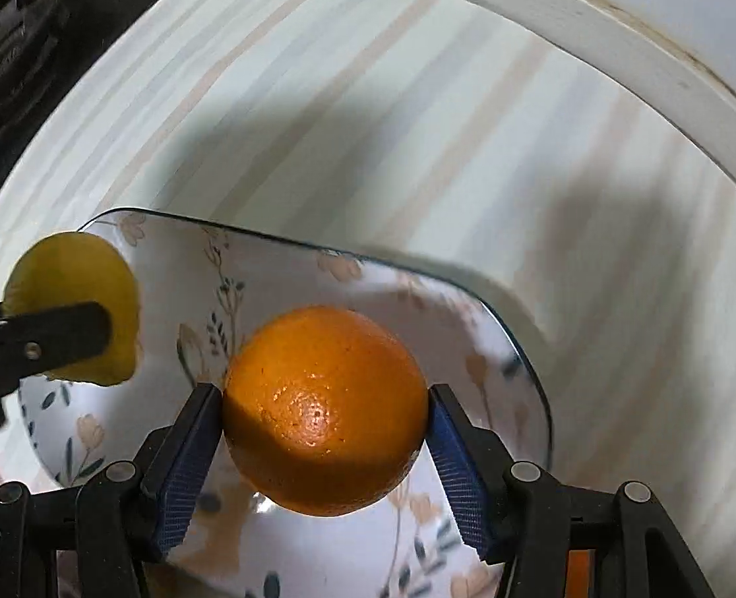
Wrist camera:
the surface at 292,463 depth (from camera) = 4 inches
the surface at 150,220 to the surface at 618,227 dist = 9 inches
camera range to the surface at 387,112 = 8 inches
